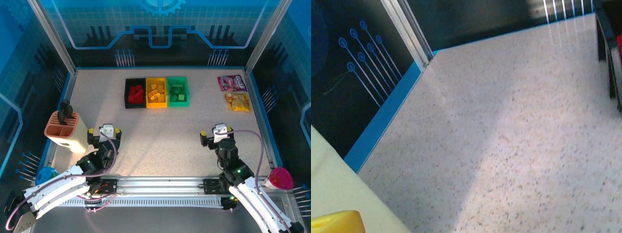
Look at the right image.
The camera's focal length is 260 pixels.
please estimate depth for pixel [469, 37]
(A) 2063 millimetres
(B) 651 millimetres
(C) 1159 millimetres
(B) 651 millimetres
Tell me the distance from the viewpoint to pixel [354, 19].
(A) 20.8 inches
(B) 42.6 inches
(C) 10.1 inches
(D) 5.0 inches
(A) 20.8 inches
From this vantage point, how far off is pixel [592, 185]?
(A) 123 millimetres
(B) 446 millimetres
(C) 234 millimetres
(C) 234 millimetres
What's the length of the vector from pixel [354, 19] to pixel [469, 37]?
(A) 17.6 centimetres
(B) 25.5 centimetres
(B) 25.5 centimetres
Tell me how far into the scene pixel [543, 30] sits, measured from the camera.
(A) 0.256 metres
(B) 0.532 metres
(B) 0.532 metres
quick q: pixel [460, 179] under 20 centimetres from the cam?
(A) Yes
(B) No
(B) No
